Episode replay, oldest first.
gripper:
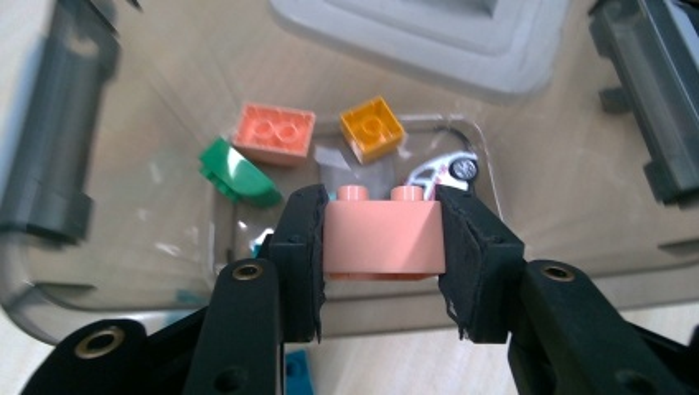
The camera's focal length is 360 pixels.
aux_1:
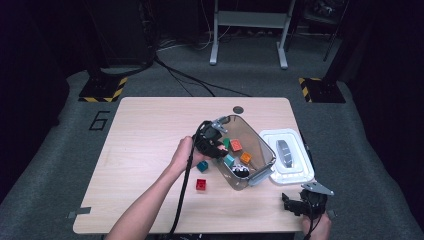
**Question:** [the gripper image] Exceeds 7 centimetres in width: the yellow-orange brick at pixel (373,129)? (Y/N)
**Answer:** N

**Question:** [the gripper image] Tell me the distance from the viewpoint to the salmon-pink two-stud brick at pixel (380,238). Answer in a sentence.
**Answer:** The image puts the salmon-pink two-stud brick at pixel (380,238) at a depth of 10.1 centimetres.

